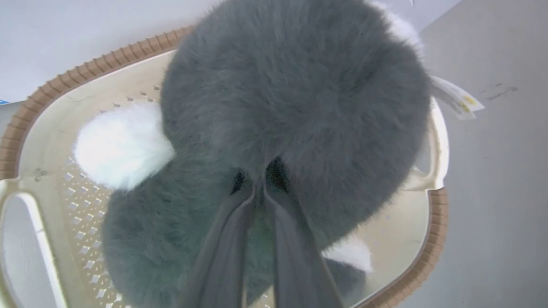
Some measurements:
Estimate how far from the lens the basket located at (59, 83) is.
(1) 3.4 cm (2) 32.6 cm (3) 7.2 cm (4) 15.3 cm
(4) 15.3 cm
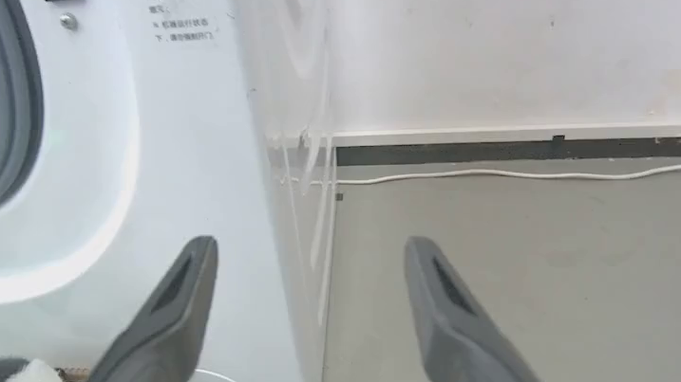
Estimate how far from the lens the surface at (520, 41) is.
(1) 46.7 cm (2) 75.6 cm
(2) 75.6 cm
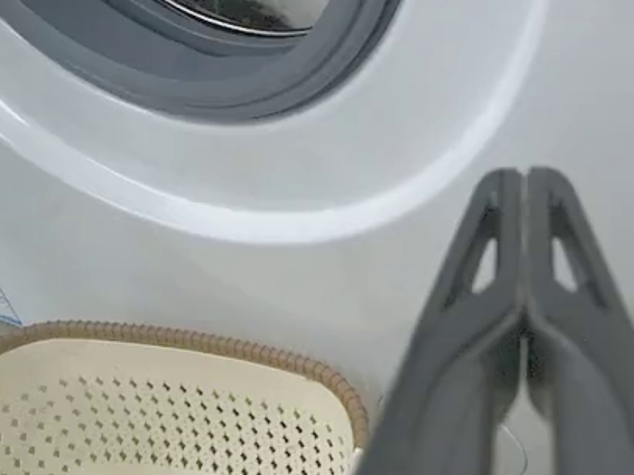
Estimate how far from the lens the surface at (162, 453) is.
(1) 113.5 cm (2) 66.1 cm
(2) 66.1 cm
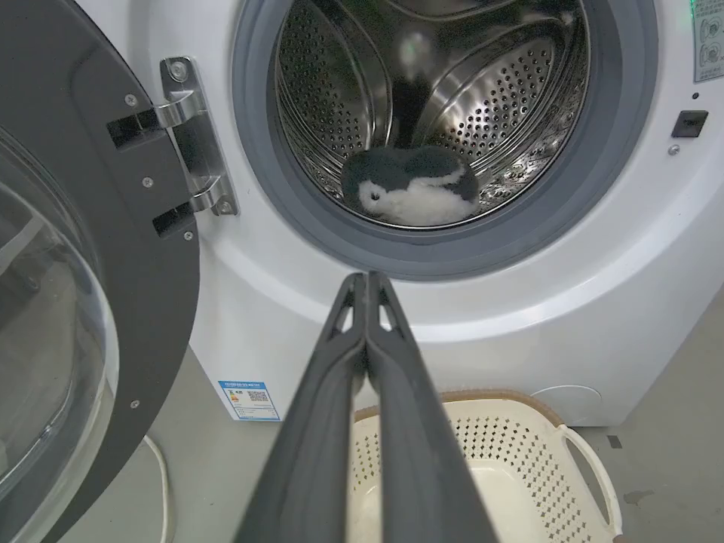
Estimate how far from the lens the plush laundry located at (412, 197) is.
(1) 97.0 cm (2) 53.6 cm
(2) 53.6 cm
